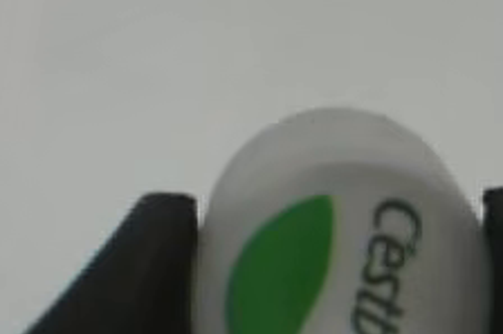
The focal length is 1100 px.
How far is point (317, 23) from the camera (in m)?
0.163
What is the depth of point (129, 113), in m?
0.169
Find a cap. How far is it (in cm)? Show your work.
Pixel: (344, 310)
Opposite edges: (195, 262), (487, 294)
Size in the image = √((487 − 195)² + (294 − 262)²) = 294 px
Actual size ≈ 2.9 cm
Distance from the camera = focal length × actual size ÷ size in the image = 1100 × 2.9 ÷ 294 = 10.9 cm
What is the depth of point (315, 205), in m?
0.104
